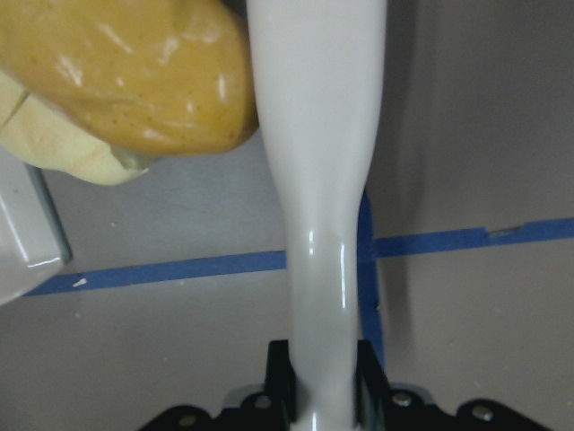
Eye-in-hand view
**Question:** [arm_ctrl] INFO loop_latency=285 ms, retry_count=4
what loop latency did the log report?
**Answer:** The log reported a loop latency of 285 ms.

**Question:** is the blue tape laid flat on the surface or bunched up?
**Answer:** It's laid flat in strips, with a small worn-looking spot on the right.

**Question:** farther from camera: the spot at pixel 334,353 or the spot at pixel 496,404?
**Answer:** spot at pixel 334,353

**Question:** Work out how far the glossy white plastic handle at 321,161 is from the camera's viewpoint. (Unit: centimeters) No need to be exact. Leave out the unit.
**Answer:** 12

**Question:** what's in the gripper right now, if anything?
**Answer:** It's holding a long, glossy white handle-like piece between its black fingers.

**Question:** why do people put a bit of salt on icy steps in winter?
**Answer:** Salt lowers the freezing point of water, so it helps the ice melt and makes the steps less slippery.

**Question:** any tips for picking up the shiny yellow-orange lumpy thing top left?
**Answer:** Grip it gently around its rounded sides, since the shiny surface could be slippery.

